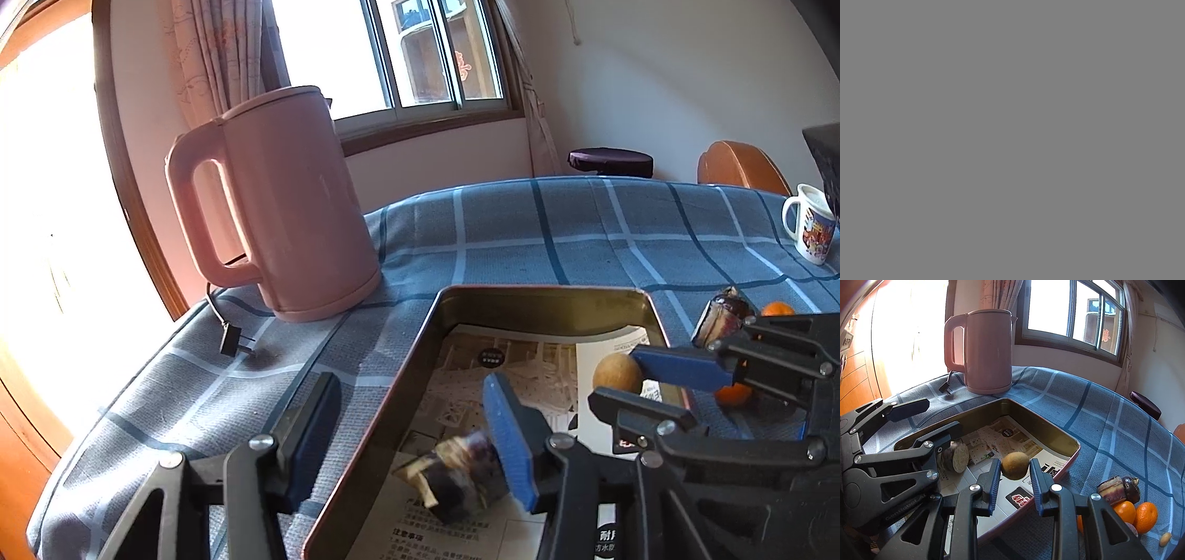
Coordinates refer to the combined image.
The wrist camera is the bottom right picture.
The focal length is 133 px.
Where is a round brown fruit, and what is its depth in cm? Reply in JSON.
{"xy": [1015, 467], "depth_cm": 10.8}
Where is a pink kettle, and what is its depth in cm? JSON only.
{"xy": [989, 351], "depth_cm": 28.1}
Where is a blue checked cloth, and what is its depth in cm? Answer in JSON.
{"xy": [1110, 418], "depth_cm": 25.8}
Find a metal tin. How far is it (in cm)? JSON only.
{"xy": [1058, 431], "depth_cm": 16.6}
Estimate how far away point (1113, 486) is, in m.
0.112
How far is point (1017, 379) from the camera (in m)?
0.403
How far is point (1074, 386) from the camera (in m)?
0.319
